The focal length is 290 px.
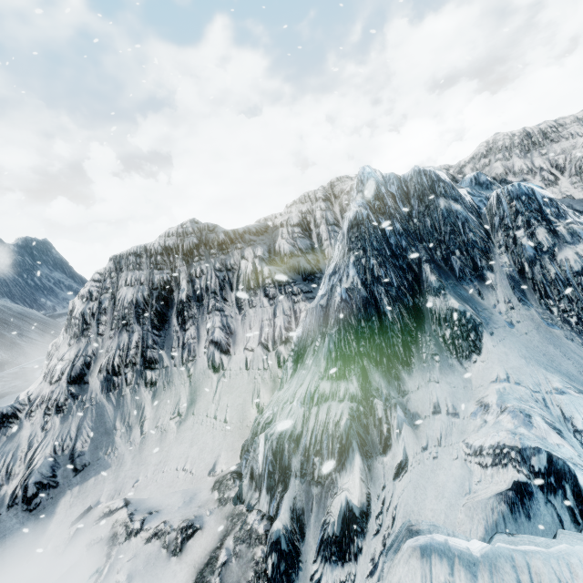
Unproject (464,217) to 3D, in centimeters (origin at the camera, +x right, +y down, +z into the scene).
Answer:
(375, -161, 632)

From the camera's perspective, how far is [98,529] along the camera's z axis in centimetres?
448

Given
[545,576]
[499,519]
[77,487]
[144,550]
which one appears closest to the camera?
[545,576]

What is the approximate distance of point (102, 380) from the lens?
22.7 feet

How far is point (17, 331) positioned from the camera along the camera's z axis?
24172 millimetres

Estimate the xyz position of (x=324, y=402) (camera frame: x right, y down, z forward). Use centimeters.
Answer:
(50, 165, 434)

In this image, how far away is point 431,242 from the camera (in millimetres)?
6207

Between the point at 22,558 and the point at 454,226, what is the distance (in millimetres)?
9470

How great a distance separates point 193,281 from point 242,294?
1.57 metres

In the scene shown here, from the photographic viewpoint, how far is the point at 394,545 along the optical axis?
2115 millimetres

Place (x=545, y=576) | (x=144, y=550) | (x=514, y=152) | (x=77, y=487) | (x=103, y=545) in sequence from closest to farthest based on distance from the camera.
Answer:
(x=545, y=576) < (x=144, y=550) < (x=103, y=545) < (x=77, y=487) < (x=514, y=152)

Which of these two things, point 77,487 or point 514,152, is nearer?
point 77,487

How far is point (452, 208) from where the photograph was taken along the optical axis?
6629 mm

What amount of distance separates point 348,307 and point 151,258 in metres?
6.45

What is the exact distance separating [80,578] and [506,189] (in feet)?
31.8

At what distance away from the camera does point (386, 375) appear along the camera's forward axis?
14.6ft

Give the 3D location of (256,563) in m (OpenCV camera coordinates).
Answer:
(-0.37, 2.90, 3.11)

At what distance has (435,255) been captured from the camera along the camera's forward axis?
5969mm

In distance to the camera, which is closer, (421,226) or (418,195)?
(421,226)

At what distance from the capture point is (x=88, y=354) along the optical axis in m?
7.39

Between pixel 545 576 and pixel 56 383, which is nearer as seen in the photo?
pixel 545 576

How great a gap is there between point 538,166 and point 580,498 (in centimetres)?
942

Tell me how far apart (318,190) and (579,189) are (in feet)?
24.9
